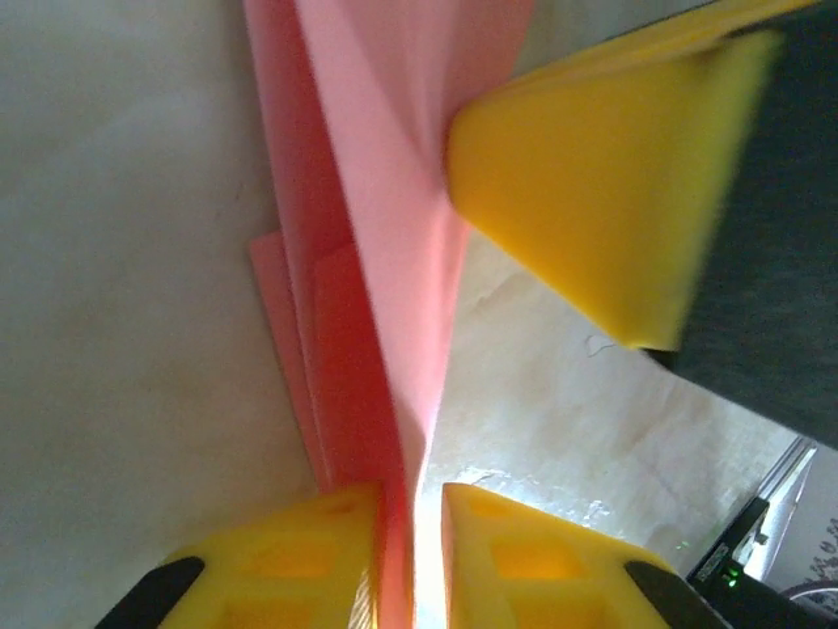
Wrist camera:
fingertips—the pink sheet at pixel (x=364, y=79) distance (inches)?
2.8

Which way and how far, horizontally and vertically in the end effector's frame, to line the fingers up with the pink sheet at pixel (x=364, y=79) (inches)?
0.3 to the left, 2.8 up

